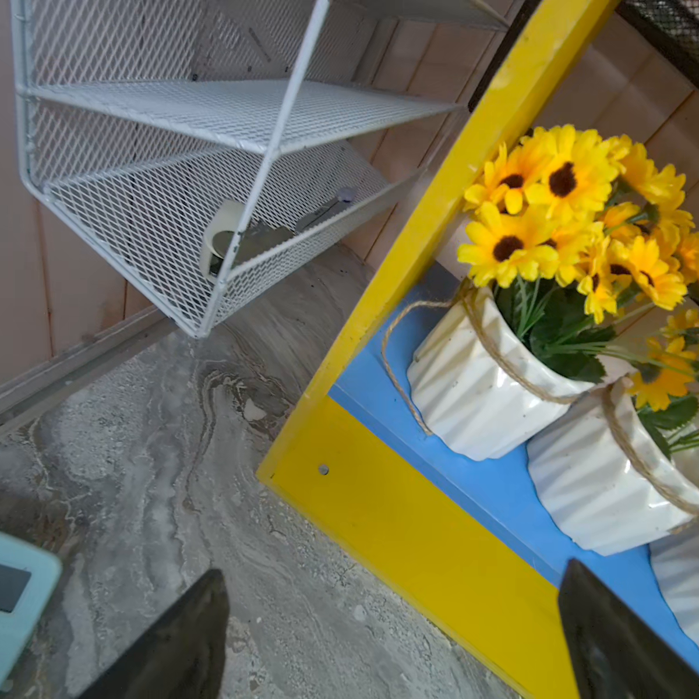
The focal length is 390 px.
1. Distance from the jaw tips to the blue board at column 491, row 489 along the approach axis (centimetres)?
About 11.6 centimetres along the axis.
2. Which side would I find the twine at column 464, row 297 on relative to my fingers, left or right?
Right, judging by the image.
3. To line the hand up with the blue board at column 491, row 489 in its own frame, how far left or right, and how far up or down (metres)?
Move 0.059 metres to the right and 0.086 metres down.
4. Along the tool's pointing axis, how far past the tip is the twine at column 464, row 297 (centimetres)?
The twine at column 464, row 297: 15.3 centimetres.
